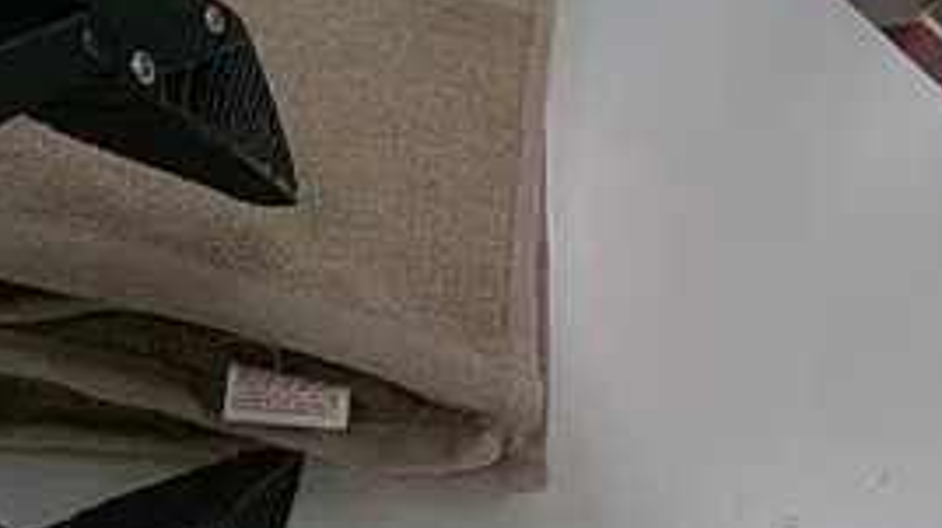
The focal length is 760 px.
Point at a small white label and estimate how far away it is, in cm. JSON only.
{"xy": [285, 400], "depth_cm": 18.3}
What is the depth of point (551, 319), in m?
0.253
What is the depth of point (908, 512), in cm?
25.5
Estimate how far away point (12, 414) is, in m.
0.178
